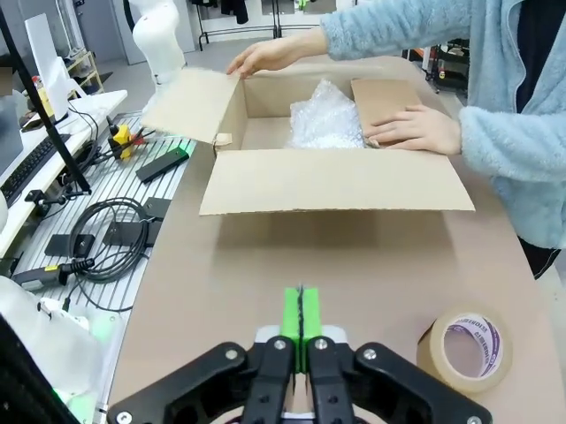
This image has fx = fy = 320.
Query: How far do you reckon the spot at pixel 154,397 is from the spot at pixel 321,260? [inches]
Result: Roughly 14.4 in
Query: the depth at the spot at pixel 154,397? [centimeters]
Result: Roughly 7.3 cm
